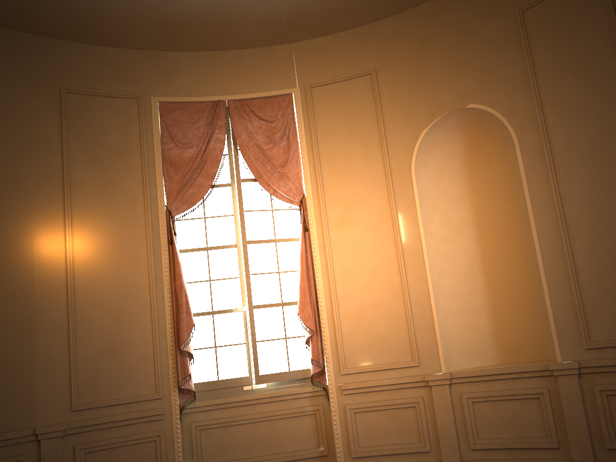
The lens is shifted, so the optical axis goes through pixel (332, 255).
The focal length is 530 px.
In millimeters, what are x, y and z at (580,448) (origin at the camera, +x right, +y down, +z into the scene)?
(1816, 1414, 3912)

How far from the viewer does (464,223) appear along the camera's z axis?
5013 millimetres

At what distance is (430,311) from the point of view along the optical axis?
4643 mm

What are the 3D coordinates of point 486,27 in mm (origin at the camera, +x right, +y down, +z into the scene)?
(1334, -1982, 4631)

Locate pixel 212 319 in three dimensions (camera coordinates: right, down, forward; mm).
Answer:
(-1131, 604, 5027)

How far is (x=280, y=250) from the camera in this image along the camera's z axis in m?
5.17

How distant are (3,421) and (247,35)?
3925 mm

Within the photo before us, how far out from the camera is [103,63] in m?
4.99

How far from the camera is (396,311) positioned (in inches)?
187

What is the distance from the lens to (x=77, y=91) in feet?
15.8

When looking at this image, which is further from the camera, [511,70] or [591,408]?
[511,70]

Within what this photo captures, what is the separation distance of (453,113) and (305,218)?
64.8 inches

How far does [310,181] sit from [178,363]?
204cm

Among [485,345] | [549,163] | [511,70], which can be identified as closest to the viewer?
[549,163]

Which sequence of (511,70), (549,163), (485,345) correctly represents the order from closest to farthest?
(549,163)
(511,70)
(485,345)

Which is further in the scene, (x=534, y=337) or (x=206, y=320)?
(x=206, y=320)

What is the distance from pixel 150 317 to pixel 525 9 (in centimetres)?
411

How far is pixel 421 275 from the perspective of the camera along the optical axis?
15.4 ft

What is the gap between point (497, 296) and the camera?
484cm

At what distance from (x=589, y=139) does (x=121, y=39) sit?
4175mm

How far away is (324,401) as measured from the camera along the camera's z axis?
16.4ft

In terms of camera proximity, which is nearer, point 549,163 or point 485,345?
point 549,163

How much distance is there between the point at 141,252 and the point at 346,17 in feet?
9.53
